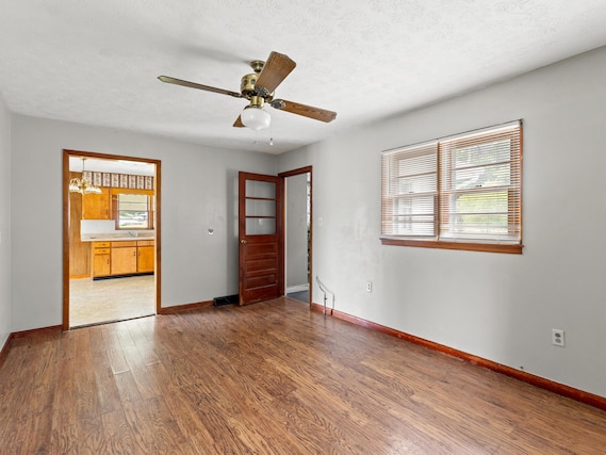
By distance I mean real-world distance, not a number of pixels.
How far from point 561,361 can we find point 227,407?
2.48 meters

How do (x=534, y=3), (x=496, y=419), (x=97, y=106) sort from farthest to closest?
(x=97, y=106)
(x=496, y=419)
(x=534, y=3)

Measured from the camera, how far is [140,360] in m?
3.04

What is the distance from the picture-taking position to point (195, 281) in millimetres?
4868

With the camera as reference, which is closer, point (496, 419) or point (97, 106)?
point (496, 419)

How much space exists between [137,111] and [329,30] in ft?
8.08

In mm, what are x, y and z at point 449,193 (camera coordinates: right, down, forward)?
(1428, -330, 3057)

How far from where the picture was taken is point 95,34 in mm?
2113

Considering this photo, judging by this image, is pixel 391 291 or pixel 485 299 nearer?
pixel 485 299

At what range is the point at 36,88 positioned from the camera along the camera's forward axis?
2.99 metres

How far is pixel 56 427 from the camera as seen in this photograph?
2068 millimetres

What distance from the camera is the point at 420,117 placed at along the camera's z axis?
3.33 meters

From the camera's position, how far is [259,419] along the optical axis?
210 centimetres

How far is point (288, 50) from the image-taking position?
2.25 m

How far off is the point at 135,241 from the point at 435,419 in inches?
284

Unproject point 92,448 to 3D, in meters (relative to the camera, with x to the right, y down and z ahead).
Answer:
(-1.19, 1.25, 1.87)

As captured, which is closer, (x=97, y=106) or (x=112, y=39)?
(x=112, y=39)

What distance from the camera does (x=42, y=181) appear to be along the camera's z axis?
3838 mm

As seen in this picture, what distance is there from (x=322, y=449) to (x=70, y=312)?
442 centimetres

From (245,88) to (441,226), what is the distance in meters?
2.20

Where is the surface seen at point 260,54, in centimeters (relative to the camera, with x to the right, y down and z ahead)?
(-30, -124, 231)

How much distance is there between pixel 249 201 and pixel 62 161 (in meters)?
2.46

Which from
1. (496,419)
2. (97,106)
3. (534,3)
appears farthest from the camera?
(97,106)
